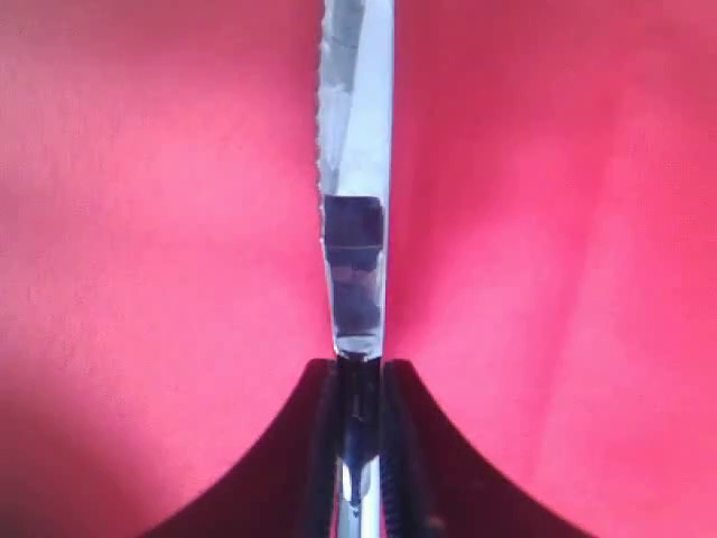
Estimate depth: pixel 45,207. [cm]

I'd estimate 12.9 centimeters.

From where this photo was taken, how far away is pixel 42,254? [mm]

131 millimeters, roughly.

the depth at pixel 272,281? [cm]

Its depth is about 13.6 centimeters.

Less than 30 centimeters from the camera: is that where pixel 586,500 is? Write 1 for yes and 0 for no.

1

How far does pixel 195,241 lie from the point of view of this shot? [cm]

It's roughly 13.3 centimeters from the lens.

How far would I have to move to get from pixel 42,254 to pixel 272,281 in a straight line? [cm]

approx 5.4 centimeters

